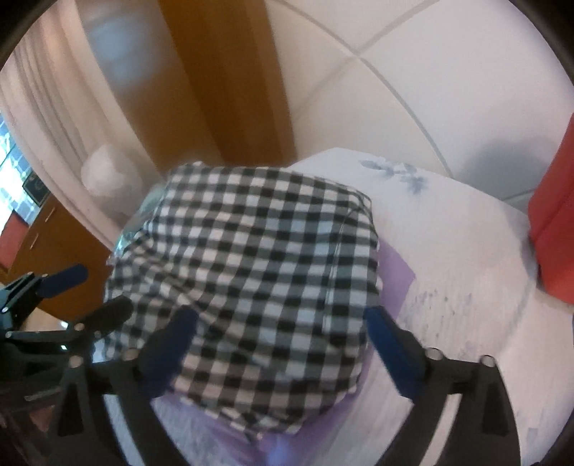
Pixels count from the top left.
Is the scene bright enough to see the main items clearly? Yes, the scene is lit well enough to see the main items clearly.
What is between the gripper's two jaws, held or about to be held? A folded black and white checked cloth
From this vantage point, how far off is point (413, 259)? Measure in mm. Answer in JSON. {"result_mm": 214}
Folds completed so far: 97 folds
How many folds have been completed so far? 97 folds have been completed so far.
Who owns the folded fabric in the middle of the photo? I can't tell from the photo who owns it.
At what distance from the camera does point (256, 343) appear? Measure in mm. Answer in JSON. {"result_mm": 163}
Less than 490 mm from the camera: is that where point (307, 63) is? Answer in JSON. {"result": true}
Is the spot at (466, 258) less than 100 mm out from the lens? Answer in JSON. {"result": false}
